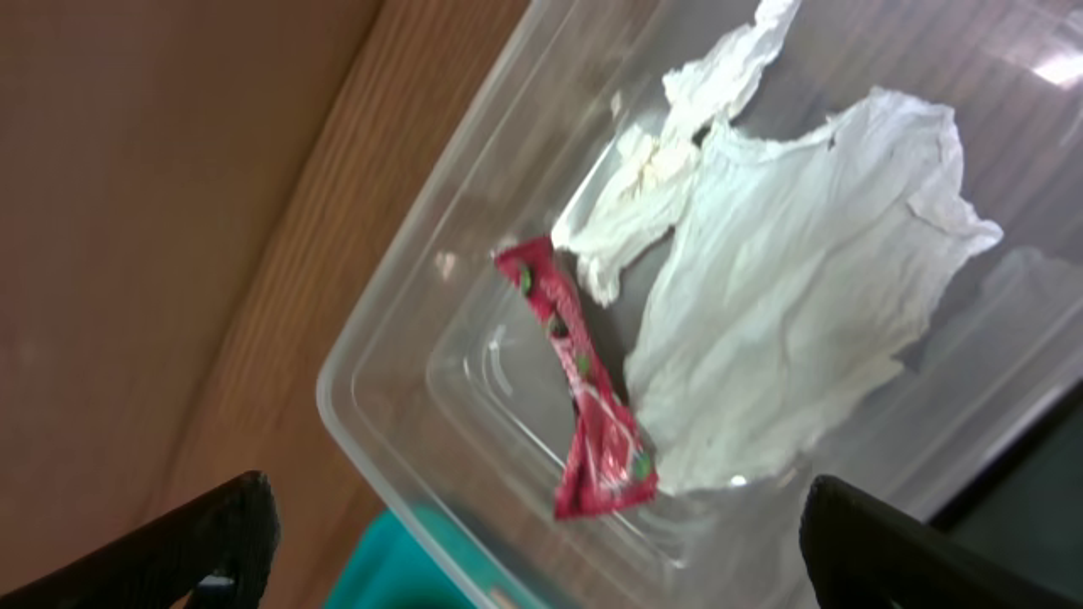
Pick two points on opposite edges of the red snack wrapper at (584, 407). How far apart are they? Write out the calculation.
Physical span ≈ 13.5 cm
Opposite edges: (545, 237), (610, 514)
Span in pixels = sqrt((610 - 545)^2 + (514 - 237)^2) = 285 px
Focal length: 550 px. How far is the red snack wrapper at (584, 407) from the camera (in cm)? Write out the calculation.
Depth = focal length * physical span / span in pixels = 550 * 13.5 / 285 = 26.1 cm
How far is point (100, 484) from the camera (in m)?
0.414
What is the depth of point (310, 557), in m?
0.385
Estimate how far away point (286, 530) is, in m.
0.395
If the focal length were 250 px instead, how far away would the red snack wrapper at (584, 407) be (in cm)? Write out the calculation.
Depth = focal length * physical span / span in pixels = 250 * 13.5 / 285 = 11.8 cm
